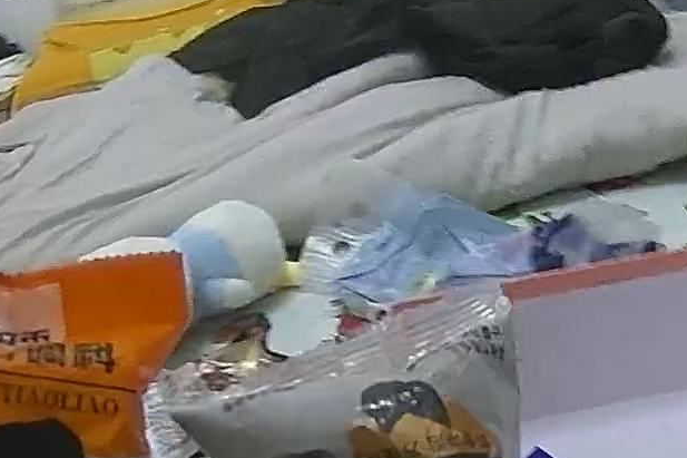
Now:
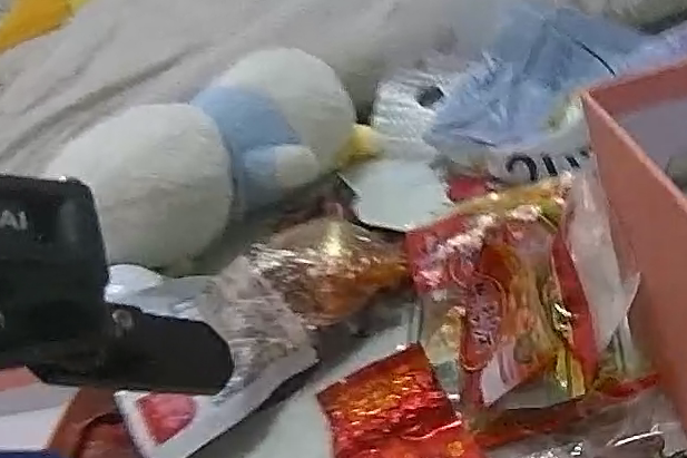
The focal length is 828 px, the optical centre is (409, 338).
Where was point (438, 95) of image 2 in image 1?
[348, 247]
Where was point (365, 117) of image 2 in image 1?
[295, 255]
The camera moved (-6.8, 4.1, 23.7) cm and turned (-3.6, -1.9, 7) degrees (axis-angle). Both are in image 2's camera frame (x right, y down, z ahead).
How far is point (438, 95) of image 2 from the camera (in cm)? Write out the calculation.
Match in image 1: (348, 247)
Lens distortion: too large to triangulate
Depth: about 57.4 cm
